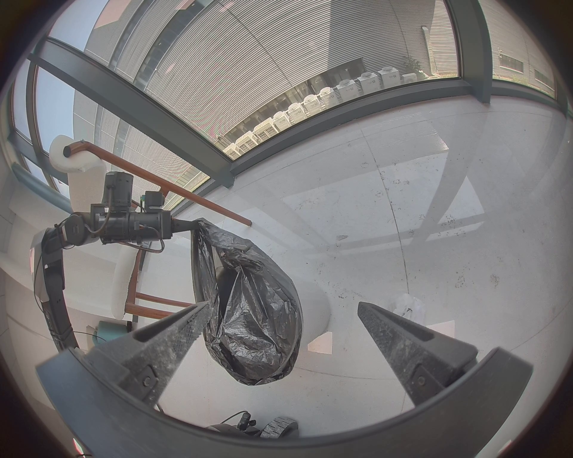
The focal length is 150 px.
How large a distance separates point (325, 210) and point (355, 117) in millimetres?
530

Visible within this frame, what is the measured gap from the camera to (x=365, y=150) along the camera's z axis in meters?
0.520

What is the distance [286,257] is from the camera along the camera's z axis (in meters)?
0.532

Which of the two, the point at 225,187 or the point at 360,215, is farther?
the point at 225,187

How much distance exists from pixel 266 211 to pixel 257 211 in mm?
56

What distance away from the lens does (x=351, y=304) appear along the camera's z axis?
1.225 ft

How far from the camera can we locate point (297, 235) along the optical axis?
0.539 metres

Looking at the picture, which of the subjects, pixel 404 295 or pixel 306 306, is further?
pixel 306 306

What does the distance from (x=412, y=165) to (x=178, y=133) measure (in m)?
1.053

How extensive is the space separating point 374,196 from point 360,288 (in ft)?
0.944

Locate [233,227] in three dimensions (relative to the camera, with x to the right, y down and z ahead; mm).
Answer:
(-267, -12, 774)

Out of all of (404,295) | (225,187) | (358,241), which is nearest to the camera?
(404,295)

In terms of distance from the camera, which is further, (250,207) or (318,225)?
(250,207)

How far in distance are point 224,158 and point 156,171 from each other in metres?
0.622

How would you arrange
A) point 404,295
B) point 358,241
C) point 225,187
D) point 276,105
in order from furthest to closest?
point 225,187
point 276,105
point 358,241
point 404,295

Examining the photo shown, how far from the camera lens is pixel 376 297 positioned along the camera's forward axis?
0.344 metres

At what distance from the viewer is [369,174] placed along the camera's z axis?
1.574 feet

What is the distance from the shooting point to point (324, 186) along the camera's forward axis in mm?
556

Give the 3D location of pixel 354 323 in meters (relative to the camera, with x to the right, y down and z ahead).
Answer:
(0.182, 0.248, 0.349)

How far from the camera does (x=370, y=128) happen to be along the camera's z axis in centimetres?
54.6

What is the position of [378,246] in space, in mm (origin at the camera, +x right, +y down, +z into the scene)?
(259, 48, 389)

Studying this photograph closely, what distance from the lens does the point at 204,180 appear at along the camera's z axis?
113.8 centimetres

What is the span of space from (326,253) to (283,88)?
73.7 centimetres
